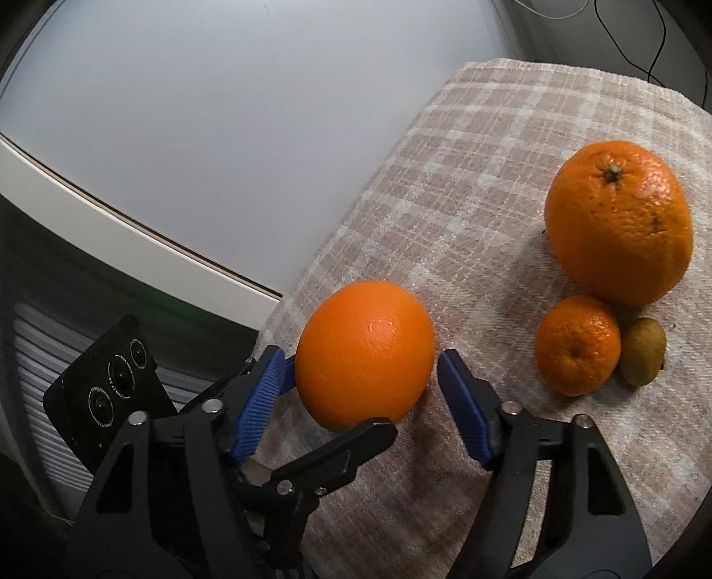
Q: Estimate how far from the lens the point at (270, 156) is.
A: Approximately 20.2 centimetres.
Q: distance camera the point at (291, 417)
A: About 17.6 centimetres.
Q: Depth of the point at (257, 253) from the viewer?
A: Its depth is about 23.5 centimetres.
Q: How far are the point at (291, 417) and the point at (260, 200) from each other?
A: The distance is about 17.4 centimetres.
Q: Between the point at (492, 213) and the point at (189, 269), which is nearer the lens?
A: The point at (492, 213) sits closer.
